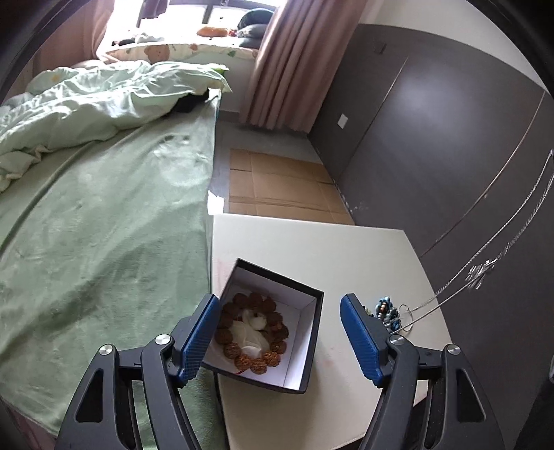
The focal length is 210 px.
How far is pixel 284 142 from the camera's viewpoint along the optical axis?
59.88 inches

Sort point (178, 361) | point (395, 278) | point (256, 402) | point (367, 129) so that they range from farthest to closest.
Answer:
point (367, 129), point (395, 278), point (256, 402), point (178, 361)

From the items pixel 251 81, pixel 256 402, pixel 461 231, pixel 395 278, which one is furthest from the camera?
pixel 251 81

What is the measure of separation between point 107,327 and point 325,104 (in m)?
1.805

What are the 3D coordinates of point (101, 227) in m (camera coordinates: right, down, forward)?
(-0.264, -0.020, 0.238)

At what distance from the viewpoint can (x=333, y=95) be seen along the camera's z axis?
1.297m

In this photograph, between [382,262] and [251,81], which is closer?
[382,262]

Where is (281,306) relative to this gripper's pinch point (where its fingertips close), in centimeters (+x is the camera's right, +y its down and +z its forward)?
(0.4, 4.8, 13.1)

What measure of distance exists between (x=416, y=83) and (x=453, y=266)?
33.11 inches

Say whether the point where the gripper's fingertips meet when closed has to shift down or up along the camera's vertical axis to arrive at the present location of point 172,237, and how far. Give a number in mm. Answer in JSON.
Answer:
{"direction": "up", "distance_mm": 39}

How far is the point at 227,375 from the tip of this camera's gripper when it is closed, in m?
0.101

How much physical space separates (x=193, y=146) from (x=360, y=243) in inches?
16.71

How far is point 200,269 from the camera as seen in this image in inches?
10.58

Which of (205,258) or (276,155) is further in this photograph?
(276,155)

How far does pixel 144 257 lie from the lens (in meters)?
0.240

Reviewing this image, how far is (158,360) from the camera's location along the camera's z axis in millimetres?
58

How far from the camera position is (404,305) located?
12.85 inches

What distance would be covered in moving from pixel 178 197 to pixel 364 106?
1.212 metres

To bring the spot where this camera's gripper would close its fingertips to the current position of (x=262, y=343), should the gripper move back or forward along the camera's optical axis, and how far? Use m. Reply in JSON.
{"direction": "forward", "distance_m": 0.084}

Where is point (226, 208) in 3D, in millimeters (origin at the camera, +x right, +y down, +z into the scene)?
(-238, -147, 945)

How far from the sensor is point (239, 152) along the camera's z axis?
1256mm

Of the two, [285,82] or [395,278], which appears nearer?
[395,278]

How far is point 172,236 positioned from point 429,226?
33.82 inches

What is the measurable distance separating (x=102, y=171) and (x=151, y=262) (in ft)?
0.835

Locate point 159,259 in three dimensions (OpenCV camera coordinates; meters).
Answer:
(-0.156, 0.025, 0.248)

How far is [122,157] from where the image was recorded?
13.30 inches

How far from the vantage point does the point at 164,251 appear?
25.8 cm
